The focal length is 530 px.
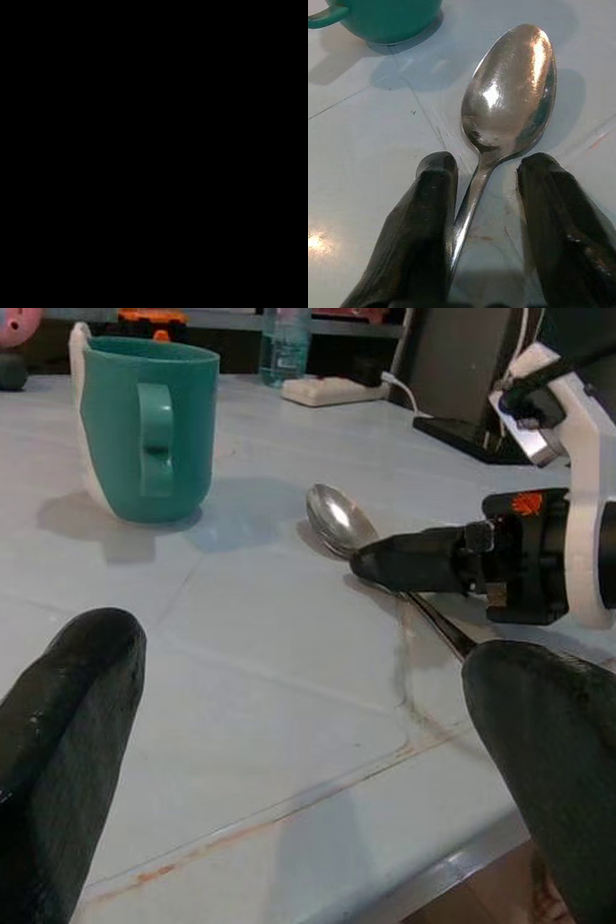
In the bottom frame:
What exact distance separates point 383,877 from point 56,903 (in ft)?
0.366

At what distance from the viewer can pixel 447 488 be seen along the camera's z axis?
467mm

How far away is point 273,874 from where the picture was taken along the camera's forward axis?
0.478ft

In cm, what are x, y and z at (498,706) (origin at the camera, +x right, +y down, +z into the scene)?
(3.3, 1.6, 9.3)

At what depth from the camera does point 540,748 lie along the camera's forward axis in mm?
80

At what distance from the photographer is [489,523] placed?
0.762 feet

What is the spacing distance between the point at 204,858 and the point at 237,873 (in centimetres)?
1.0

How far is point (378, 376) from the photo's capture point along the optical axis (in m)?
0.773

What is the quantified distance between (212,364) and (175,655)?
0.160 metres

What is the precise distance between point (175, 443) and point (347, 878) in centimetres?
22.7

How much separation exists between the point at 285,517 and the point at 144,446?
0.389ft

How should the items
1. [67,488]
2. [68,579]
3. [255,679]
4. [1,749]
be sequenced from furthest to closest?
1. [67,488]
2. [68,579]
3. [255,679]
4. [1,749]

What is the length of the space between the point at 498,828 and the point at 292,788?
7.2cm

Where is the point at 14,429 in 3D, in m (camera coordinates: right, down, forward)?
(-0.262, -0.167, 0.447)

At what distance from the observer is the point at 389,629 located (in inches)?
10.16

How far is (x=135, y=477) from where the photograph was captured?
280 mm

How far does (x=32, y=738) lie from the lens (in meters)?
0.058

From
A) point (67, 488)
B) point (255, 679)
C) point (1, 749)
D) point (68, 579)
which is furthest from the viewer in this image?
point (67, 488)

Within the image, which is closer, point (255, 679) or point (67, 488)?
point (255, 679)

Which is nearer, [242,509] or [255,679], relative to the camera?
[255,679]

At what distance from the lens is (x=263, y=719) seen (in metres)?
0.195

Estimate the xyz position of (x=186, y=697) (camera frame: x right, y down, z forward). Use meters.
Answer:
(-0.047, 0.031, 0.197)

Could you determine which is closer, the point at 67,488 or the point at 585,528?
the point at 585,528
